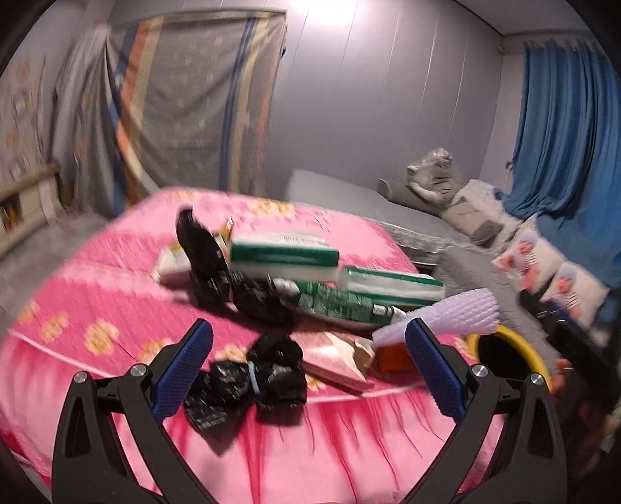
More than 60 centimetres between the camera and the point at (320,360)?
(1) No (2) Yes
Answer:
(1) No
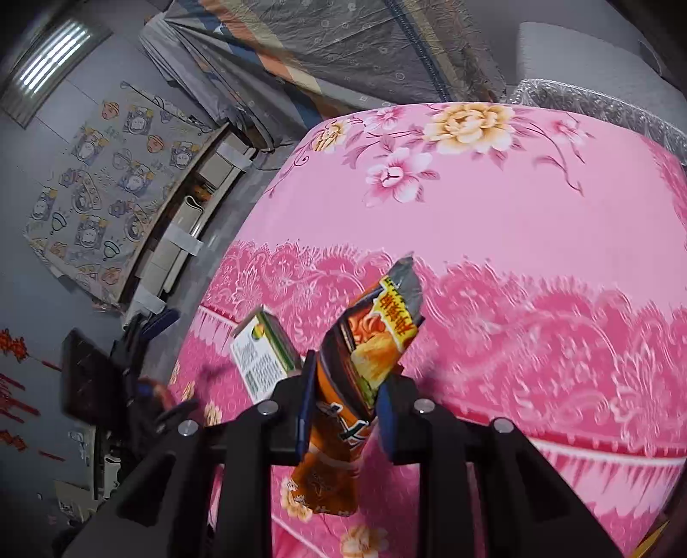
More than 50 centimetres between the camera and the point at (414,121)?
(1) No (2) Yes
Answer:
(1) No
